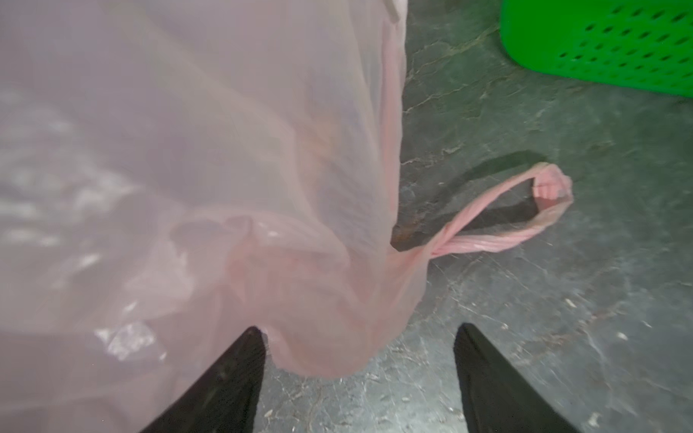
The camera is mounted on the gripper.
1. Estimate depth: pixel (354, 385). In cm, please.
17.4 cm.
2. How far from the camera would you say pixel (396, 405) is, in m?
0.166 m.
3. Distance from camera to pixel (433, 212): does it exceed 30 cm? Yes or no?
No.
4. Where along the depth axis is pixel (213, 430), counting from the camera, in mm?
72 mm.
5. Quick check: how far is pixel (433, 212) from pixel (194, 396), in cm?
15.5 cm.
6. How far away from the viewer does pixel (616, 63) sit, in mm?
142 mm.
